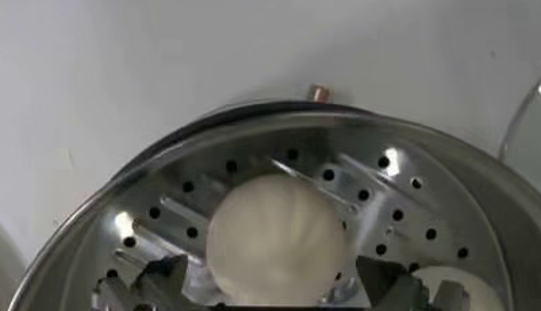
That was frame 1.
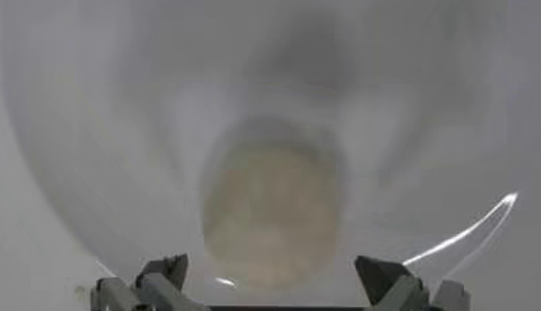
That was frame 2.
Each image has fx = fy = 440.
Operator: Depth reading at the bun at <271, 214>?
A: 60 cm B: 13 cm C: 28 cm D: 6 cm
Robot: C
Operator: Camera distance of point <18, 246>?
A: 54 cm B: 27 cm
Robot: B
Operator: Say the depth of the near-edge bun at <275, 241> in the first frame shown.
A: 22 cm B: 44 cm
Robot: A
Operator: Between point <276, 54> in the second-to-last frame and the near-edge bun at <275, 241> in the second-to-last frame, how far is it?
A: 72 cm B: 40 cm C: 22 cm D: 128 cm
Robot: C
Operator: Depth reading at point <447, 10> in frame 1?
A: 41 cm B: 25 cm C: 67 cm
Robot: A
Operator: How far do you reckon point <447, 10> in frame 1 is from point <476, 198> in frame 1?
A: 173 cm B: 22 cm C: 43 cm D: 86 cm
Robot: B
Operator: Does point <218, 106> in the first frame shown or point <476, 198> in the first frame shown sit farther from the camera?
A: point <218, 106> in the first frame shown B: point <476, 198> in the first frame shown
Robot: A
